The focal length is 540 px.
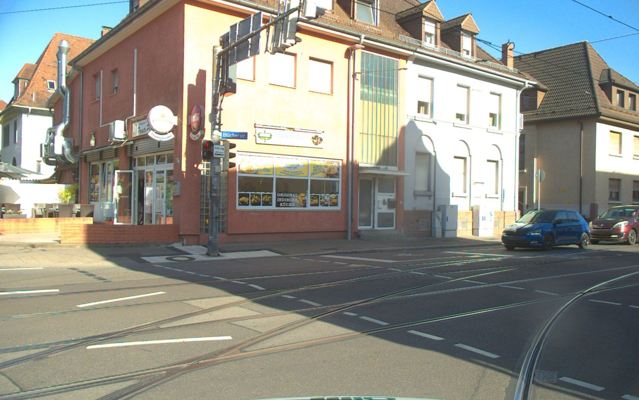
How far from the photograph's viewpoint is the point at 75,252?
14.9 m

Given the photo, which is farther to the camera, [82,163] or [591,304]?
[82,163]

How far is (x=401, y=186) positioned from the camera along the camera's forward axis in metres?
22.6

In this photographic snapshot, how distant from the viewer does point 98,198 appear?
24890 mm

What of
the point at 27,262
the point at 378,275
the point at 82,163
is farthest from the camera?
the point at 82,163

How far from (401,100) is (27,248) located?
14.7 m

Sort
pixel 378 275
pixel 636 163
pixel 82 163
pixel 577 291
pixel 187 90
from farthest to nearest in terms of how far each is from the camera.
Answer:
1. pixel 636 163
2. pixel 82 163
3. pixel 187 90
4. pixel 378 275
5. pixel 577 291

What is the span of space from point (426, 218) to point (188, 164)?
11246 mm

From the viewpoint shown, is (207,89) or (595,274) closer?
(595,274)

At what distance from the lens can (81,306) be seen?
25.5 feet

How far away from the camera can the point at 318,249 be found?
17.7 meters

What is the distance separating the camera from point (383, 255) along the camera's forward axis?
16487mm

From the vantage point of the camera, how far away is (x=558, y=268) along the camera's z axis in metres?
12.8

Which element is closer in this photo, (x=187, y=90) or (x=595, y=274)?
(x=595, y=274)

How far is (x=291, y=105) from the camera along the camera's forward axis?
19.1 m

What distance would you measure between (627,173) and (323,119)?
85.7ft

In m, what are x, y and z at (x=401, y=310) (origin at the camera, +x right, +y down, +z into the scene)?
(1.17, 1.50, 7.69)

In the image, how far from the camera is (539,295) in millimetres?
9056

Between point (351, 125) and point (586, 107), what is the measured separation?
67.5 feet

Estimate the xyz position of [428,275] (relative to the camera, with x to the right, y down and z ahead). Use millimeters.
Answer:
(2309, 1520, 11410)

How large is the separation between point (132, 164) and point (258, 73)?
6630 millimetres

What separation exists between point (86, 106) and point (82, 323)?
21.4m

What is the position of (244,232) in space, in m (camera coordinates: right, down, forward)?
(-2.51, 1.02, 18.00)
